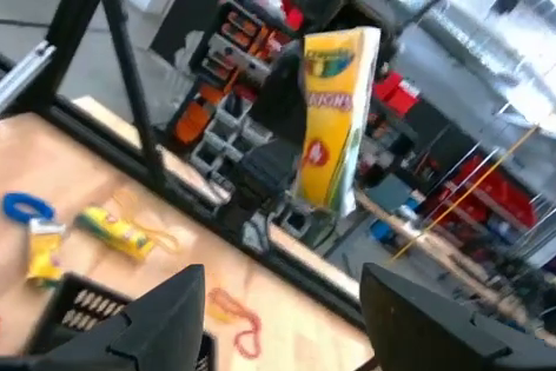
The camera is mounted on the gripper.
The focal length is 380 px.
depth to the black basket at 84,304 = 34 centimeters
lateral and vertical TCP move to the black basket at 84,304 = left 15 centimeters, then down 14 centimeters
